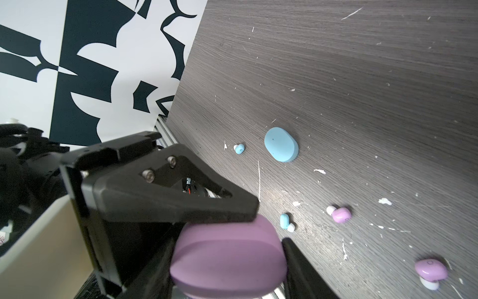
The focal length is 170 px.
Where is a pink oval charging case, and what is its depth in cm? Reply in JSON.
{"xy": [227, 261], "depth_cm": 7.9}
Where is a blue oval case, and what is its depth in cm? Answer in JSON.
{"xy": [280, 144], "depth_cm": 27.1}
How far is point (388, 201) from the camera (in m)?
0.198
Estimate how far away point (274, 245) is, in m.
0.079
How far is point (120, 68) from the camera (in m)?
0.507
